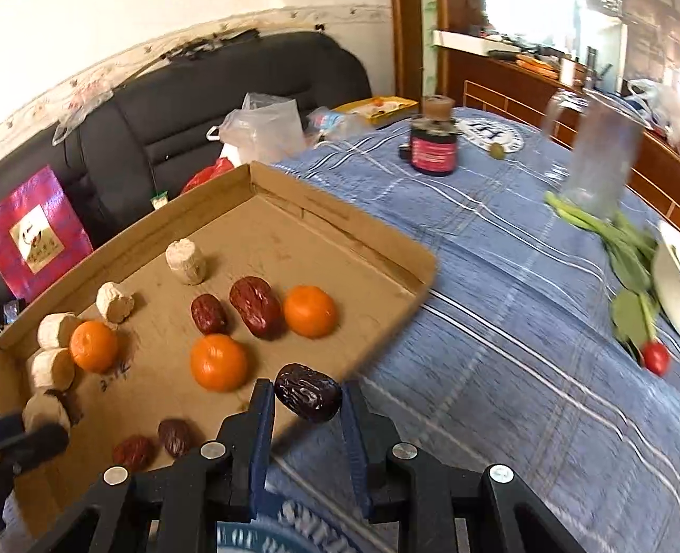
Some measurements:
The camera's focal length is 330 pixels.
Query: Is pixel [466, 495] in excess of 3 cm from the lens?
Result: Yes.
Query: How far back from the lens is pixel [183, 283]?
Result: 23.0 cm.
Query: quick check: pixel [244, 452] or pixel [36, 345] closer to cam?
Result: Pixel [244, 452].
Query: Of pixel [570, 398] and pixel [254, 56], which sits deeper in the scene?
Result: Pixel [254, 56].
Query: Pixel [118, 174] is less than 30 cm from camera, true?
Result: No.
